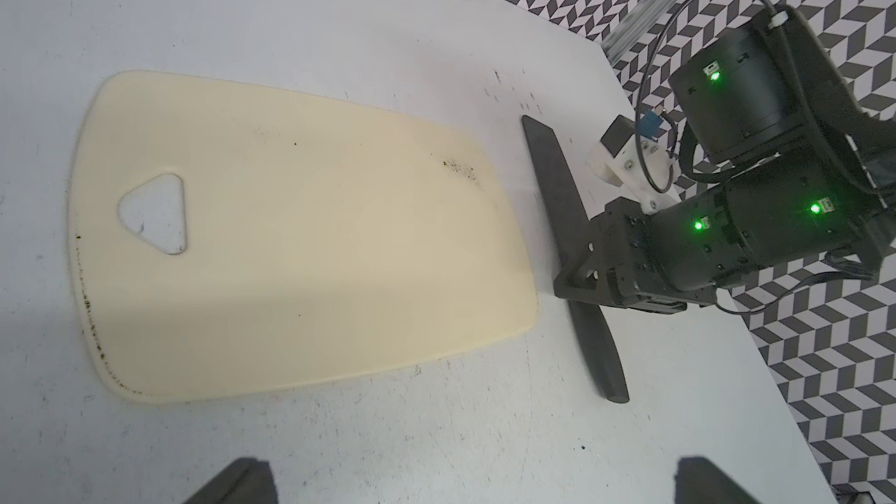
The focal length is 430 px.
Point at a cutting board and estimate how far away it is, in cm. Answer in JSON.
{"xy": [298, 240], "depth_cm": 27.3}
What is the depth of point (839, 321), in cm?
56.4
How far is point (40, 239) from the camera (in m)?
0.20
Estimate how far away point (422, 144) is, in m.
0.39
